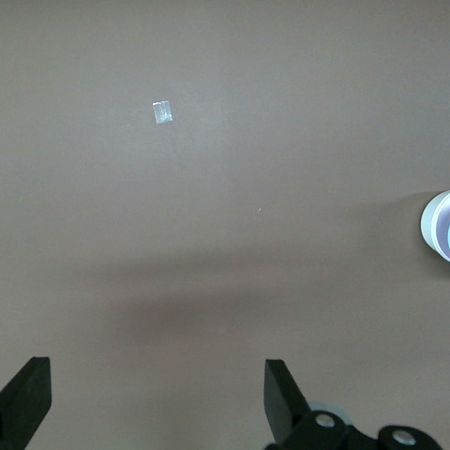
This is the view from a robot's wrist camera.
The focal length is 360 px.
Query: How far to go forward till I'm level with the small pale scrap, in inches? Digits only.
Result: 15.2
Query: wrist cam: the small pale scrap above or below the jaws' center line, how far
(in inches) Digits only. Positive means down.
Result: -7.7
